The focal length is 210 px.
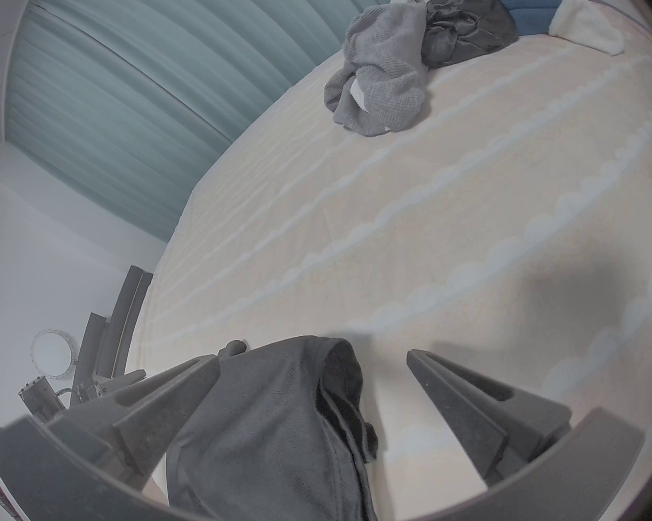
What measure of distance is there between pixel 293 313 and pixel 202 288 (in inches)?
9.77

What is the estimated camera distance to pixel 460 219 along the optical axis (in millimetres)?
127

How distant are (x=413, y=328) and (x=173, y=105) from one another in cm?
175.9

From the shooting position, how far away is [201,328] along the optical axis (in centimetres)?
27.7

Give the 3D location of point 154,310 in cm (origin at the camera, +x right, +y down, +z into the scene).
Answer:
(-55.6, 16.8, 53.1)

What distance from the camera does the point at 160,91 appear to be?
0.85 m

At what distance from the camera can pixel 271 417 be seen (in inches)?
4.82

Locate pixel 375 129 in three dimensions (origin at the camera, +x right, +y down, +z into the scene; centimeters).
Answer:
(6.0, -15.2, 21.5)

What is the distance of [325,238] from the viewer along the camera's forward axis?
0.652ft

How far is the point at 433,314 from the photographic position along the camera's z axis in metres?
0.12

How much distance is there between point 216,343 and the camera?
0.23 metres

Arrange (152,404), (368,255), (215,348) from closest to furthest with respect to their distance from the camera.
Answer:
(152,404)
(368,255)
(215,348)

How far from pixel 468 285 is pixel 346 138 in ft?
0.78

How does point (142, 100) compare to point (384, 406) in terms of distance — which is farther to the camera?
point (142, 100)

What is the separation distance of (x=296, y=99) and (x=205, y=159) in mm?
1191

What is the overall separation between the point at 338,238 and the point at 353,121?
15.9 cm

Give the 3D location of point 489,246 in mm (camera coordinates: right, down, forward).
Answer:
(101, -8, 110)

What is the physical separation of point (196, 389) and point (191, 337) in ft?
0.96

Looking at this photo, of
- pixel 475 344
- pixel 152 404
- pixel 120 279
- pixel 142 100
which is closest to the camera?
pixel 152 404

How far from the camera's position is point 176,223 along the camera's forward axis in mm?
1868

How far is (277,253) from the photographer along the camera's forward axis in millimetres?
236

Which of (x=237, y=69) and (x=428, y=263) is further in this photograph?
(x=237, y=69)
